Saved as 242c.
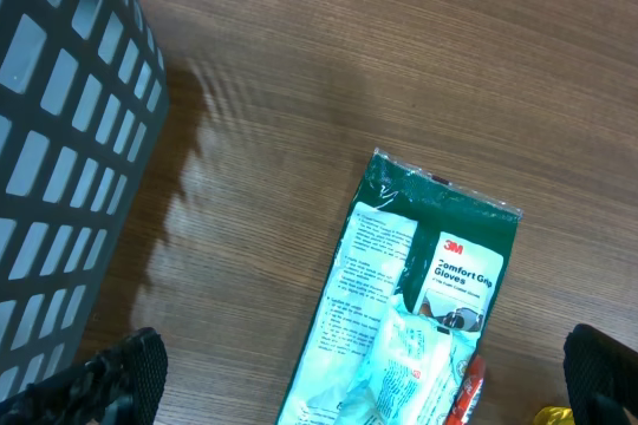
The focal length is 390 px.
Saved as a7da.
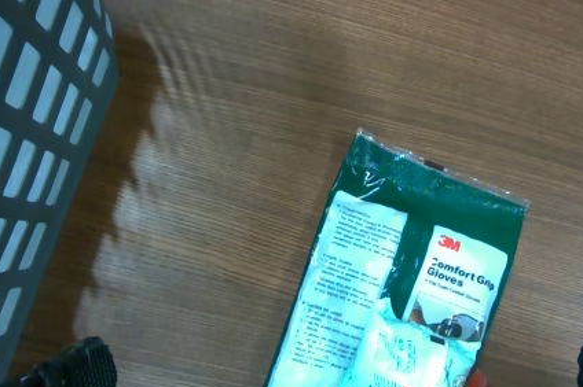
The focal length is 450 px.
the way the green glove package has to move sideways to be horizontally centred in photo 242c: left.
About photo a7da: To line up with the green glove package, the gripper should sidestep right.
